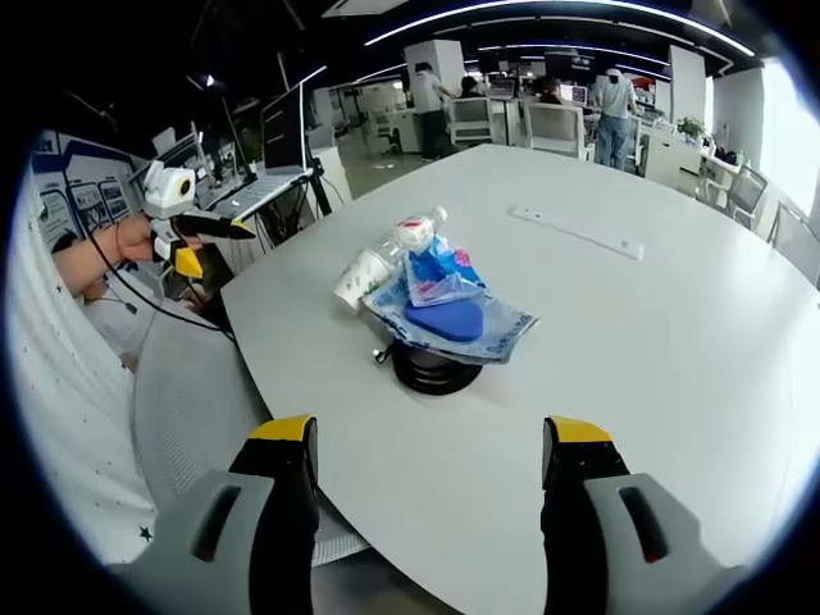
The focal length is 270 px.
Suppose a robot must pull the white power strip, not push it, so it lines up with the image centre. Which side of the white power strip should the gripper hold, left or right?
left

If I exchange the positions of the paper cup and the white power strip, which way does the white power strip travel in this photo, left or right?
left

